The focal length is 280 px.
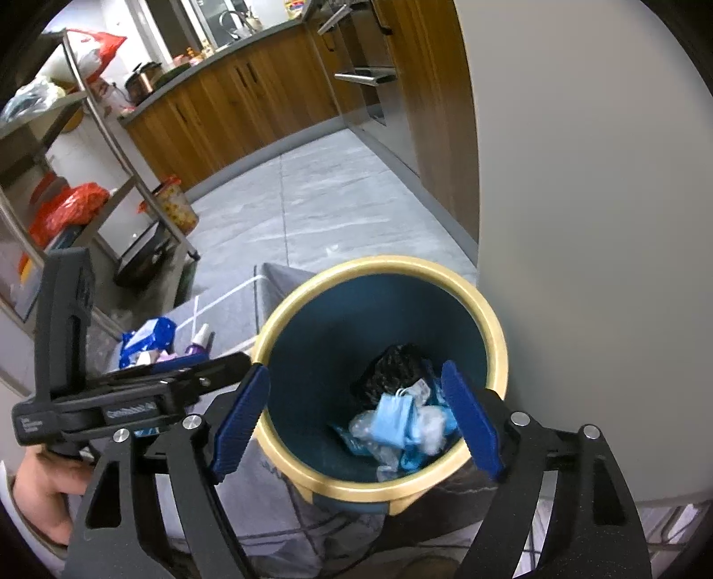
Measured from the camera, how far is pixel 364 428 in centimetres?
37.3

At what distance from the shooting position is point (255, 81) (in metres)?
1.089

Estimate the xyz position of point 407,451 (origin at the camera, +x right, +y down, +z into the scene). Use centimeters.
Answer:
(7.0, 22.4, 33.8)

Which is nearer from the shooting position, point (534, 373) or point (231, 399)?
point (231, 399)

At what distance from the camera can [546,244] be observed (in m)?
0.153

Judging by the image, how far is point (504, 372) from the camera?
19.7cm

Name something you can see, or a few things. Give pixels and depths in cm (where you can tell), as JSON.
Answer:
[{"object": "white wall", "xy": [601, 223]}, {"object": "bin", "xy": [497, 356], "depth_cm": 20.7}, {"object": "blue packet", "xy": [147, 334], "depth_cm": 36.9}]

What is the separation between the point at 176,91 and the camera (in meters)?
0.953

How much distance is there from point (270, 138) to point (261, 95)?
0.288 metres

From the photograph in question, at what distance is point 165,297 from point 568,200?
0.943m

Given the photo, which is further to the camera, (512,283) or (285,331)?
(285,331)

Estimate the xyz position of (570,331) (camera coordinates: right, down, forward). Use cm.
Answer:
(15.4, 2.7, 15.3)

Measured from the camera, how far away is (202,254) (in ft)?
3.327

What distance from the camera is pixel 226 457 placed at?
6.3cm

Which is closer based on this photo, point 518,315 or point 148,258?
point 518,315

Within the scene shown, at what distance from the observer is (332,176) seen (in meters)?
1.068

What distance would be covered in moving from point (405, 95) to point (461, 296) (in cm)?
48.3

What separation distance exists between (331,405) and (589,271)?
38.4 centimetres
